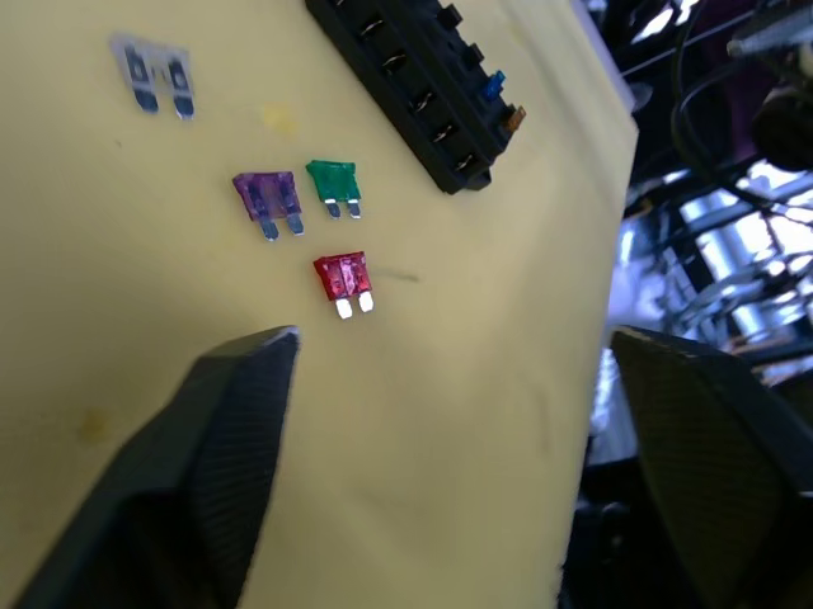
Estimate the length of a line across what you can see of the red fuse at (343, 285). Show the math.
Real size ≈ 1.9 cm
Endpoints: (338, 255), (350, 316)
Size in the image = √((350 - 338)² + (316 - 255)²) = 62 px
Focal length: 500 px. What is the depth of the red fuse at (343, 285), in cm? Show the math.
Depth = focal length × real size / size in the image = 500 × 1.9 / 62 = 15.3 cm
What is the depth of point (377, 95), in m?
0.203
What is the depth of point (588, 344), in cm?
27.2
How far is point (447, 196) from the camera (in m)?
0.225
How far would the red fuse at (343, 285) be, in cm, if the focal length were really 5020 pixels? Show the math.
Depth = focal length × real size / size in the image = 5020 × 1.9 / 62 = 153.8 cm
